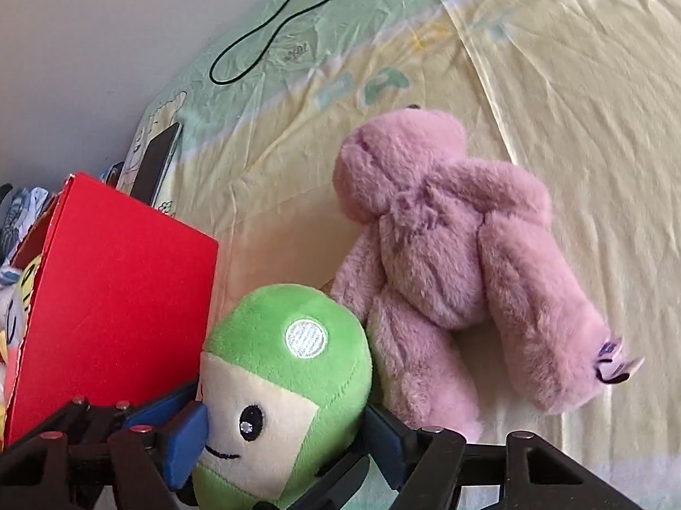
Operator: If one sentence says the red cardboard box located at x=118, y=318 is not left of centre and another says the red cardboard box located at x=118, y=318 is not right of centre, which sentence is wrong, the first or the second?
(a) the second
(b) the first
Robot: b
Operator: Is the pink plush toy closer to the image's right edge than to its left edge?
(a) no
(b) yes
Robot: b
Operator: Quick one: tapping the green plush doll to move it farther from the pink plush toy. right or left side, as seen in the image?
(a) left
(b) right
Robot: b
Operator: Cropping in from just one edge, from which edge, top or bottom, would the pink plush toy survive longer than the green plush doll?
(a) bottom
(b) top
Robot: a
Operator: Moving sideways at a steady speed, the red cardboard box located at x=118, y=318 would exit the picture slowest by heading which way, right or left?
(a) right
(b) left
Robot: a
